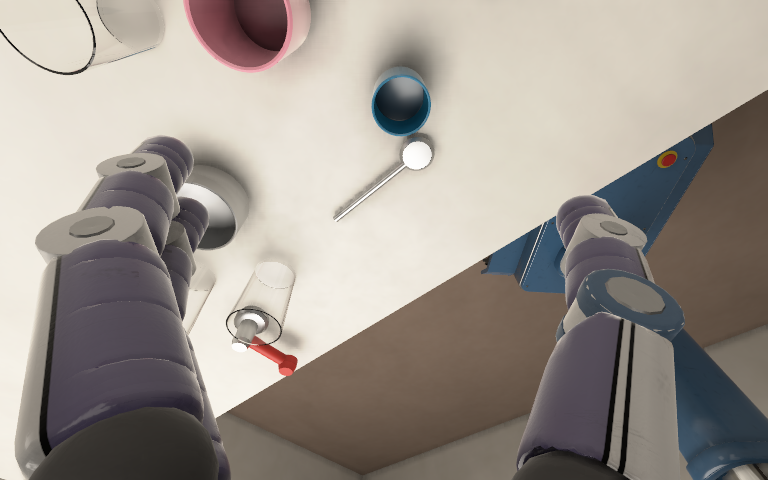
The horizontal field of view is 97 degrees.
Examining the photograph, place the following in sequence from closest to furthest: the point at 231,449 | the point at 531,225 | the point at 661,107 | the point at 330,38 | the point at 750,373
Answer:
the point at 330,38 < the point at 661,107 < the point at 531,225 < the point at 750,373 < the point at 231,449

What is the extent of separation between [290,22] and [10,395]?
3.330 ft

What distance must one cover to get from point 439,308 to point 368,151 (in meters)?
1.291

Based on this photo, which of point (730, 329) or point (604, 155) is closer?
point (604, 155)

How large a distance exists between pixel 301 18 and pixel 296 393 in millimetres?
2097

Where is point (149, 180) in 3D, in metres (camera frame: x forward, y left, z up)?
(0.089, 0.061, 0.015)

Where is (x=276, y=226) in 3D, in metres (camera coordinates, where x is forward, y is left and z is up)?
(0.489, 0.153, 0.019)

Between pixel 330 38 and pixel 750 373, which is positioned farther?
pixel 750 373

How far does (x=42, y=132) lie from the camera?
16.23 inches

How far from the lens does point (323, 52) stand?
1.188 feet

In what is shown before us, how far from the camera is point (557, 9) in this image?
339 millimetres

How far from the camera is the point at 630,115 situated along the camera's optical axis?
398mm

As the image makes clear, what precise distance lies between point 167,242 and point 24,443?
74mm

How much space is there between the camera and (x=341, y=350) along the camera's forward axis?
1792 mm

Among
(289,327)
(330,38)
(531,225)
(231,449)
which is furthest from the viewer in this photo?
(231,449)

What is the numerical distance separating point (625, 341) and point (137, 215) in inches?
4.02

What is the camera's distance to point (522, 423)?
2.131 meters

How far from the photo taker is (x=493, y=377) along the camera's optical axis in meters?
1.925

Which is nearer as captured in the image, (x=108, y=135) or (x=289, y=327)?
(x=108, y=135)

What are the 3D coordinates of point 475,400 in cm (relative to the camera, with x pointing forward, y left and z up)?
(206.2, -55.1, -96.7)

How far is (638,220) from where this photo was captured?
100.9 cm

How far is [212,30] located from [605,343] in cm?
35.4

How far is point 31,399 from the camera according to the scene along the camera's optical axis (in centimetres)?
4.1
